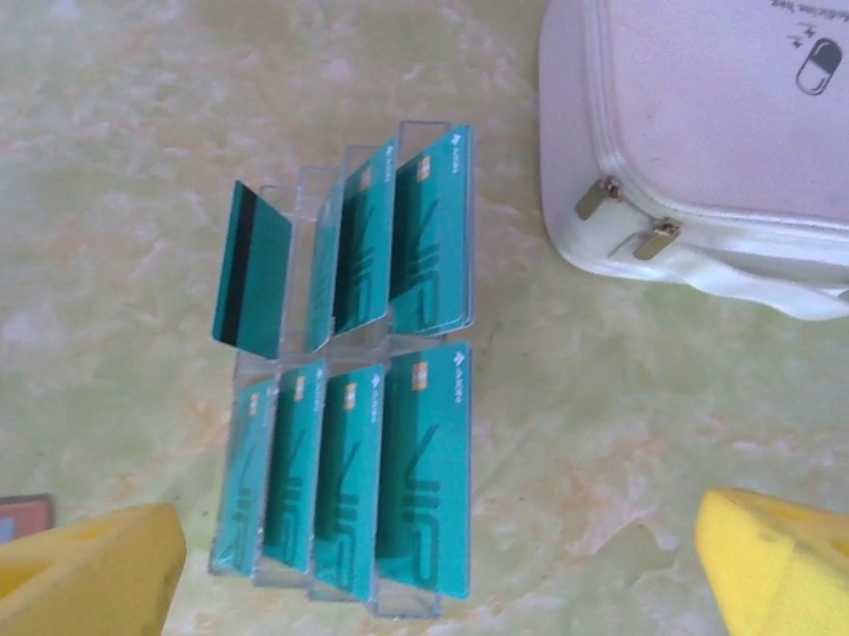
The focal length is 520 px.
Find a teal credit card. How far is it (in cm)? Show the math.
Location: (426, 456)
Edge pixels: (423, 588), (425, 350)
Apparent size = sqrt((425 - 423)^2 + (588 - 350)^2) = 238 px
Real size ≈ 8.5 cm
Distance from the camera = focal length * real size / apparent size = 520 * 8.5 / 238 = 18.6 cm
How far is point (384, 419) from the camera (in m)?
0.215
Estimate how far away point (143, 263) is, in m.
0.299
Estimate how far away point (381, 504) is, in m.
0.204
